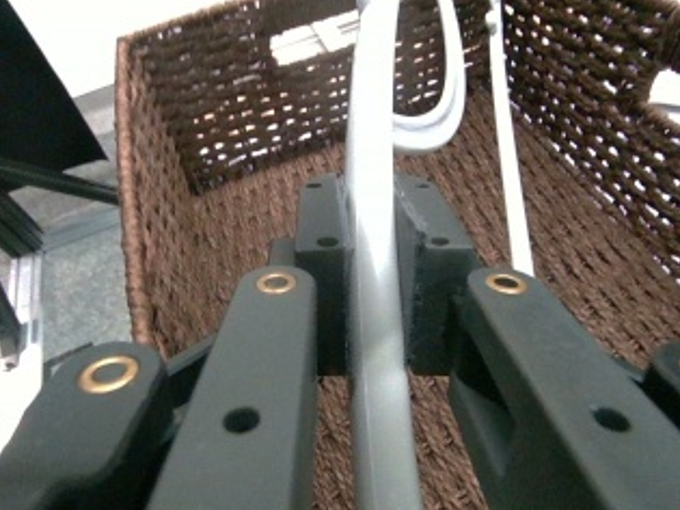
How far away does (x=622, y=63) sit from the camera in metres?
0.250

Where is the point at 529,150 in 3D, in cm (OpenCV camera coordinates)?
(13.4, -7.4, 33.0)

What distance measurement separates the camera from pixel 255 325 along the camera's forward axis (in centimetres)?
7.1

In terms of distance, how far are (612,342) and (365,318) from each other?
203mm

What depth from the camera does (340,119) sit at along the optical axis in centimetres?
35.8

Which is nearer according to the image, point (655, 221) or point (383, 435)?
point (383, 435)

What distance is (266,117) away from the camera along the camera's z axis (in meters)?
0.336

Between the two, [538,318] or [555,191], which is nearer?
[538,318]

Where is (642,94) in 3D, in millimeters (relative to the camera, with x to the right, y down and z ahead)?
(159, -84, 246)

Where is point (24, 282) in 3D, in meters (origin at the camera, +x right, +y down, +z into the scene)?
(-0.794, 0.068, 1.166)

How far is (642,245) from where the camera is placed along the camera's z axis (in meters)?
0.272

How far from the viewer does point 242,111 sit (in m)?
0.326

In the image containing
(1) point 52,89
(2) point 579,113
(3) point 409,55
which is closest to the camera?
(2) point 579,113

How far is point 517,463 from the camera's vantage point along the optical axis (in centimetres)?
6.4

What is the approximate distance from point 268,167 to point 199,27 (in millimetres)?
105

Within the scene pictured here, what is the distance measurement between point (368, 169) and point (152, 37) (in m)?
0.234

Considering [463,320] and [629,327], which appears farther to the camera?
[629,327]

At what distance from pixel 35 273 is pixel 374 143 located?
1.336 metres

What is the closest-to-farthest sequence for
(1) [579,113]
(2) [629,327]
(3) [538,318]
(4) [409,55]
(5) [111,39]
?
(3) [538,318], (2) [629,327], (1) [579,113], (4) [409,55], (5) [111,39]

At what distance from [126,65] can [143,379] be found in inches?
9.50

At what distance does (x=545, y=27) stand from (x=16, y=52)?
3.523 feet

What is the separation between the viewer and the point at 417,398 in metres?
0.237

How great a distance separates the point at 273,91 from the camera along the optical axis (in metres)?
0.326
